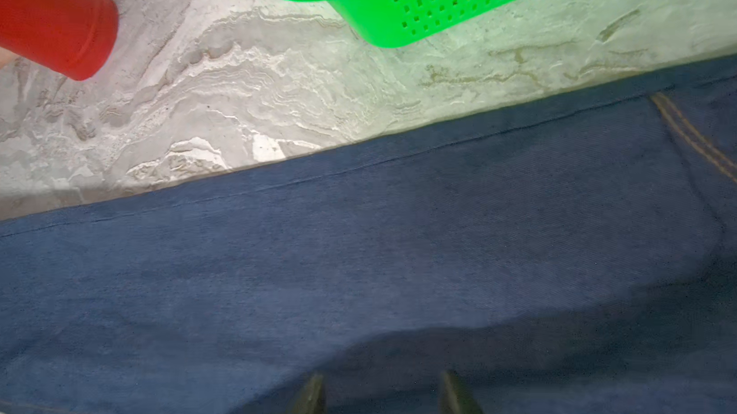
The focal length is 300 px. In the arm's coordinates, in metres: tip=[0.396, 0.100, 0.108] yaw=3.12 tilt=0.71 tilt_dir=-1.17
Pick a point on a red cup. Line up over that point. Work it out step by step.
Red cup: pixel (38, 12)
Going straight down, the gripper lands at: (425, 335)
Error right in the picture ≈ -0.318 m
Error up in the picture ≈ 0.243 m
Picture right, in the arm's axes = (cos(yaw), sin(yaw)) = (cos(3.12), sin(3.12)) = (-1.000, 0.022)
Picture up, in the arm's axes = (-sin(yaw), cos(yaw)) = (-0.022, -1.000)
Move = error right × picture right + error up × picture up = -0.318 × (-1.000, 0.022) + 0.243 × (-0.022, -1.000) = (0.313, -0.250) m
New position = tip + move = (0.396, 0.100) + (0.313, -0.250) = (0.709, -0.150) m
Distance to move = √(0.313² + (-0.250)²) = 0.401 m
Lined up already (within 0.02 m)? 0.401 ≥ 0.02, so no
